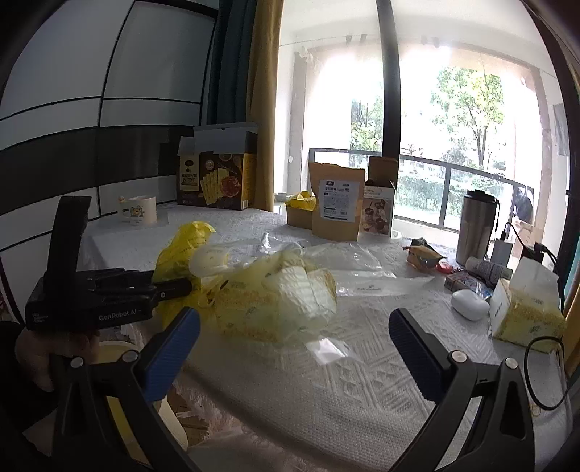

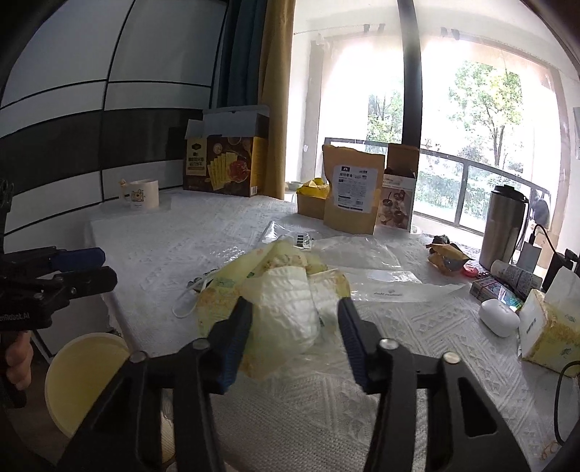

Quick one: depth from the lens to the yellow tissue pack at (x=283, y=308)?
3.6 in
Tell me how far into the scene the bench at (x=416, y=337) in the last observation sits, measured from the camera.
7.1 in
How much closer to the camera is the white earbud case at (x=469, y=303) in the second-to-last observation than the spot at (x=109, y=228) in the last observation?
6.9 in
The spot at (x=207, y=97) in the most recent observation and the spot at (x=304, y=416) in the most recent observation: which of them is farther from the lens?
the spot at (x=207, y=97) in the most recent observation
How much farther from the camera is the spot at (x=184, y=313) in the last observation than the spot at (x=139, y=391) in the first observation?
6.2 in
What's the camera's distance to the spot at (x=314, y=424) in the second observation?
4.2 in
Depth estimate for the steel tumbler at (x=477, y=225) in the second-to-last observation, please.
14.1 in
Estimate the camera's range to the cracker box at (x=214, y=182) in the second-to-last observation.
31.7 in
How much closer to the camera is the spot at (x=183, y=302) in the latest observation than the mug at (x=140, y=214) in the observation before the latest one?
13.6 in
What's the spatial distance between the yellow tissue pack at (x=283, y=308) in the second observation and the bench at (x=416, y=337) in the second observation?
6.6 in
